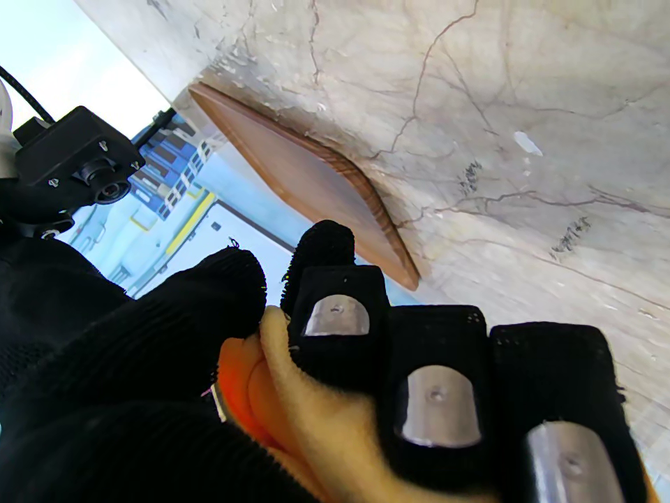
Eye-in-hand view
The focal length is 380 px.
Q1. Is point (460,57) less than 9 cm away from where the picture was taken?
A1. No

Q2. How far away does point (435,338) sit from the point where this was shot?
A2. About 7.6 cm.

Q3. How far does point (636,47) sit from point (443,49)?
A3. About 6.3 cm, straight-line.

